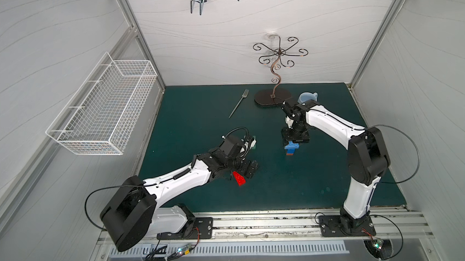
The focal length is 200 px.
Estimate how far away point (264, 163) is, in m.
0.920
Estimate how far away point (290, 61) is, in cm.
87.7
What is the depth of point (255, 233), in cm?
74.1
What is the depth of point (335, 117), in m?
0.605
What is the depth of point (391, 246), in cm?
72.0
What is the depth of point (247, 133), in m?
0.719
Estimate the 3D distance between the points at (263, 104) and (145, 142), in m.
0.655
